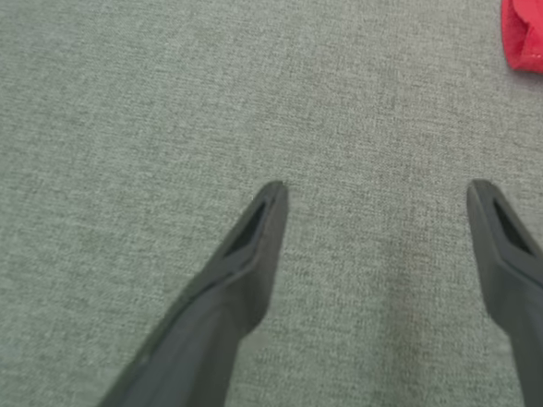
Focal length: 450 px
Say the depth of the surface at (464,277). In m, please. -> 0.145 metres.
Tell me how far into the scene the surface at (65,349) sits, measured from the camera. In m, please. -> 0.144 metres.
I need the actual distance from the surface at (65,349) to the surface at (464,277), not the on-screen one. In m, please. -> 0.121 metres.
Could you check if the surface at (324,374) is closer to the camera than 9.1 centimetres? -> No.
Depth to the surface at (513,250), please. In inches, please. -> 3.0 inches.
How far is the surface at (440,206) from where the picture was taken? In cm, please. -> 15.8 centimetres.
